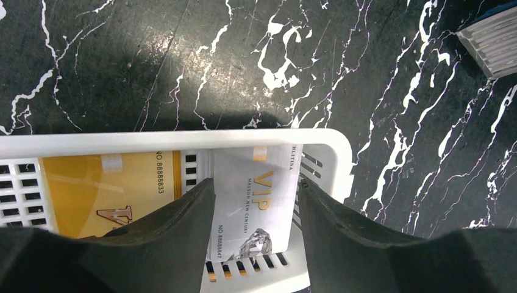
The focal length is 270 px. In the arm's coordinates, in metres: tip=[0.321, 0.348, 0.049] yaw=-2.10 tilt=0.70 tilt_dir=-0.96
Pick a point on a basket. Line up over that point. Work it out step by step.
Basket: pixel (277, 274)
Spot straight below the gripper: (251, 179)
Offset right in the image: about 0.013 m
Offset up in the image: about -0.064 m
Image right, in the arm's axes = (cos(yaw), sin(yaw)) = (cos(-2.10), sin(-2.10)) = (-0.505, -0.863)
Image up, in the arm's axes = (-sin(yaw), cos(yaw)) = (0.863, -0.505)
Move = offset right * image right + offset up * image up = 0.013 * (-0.505, -0.863) + (-0.064) * (0.863, -0.505) = (-0.062, 0.021) m
New position = tip + move = (0.321, 0.348) + (-0.062, 0.021) = (0.259, 0.369) m
Distance to move = sqrt((-0.062)^2 + 0.021^2) = 0.065 m
Already lined up (within 0.02 m)? 0.065 >= 0.02, so no
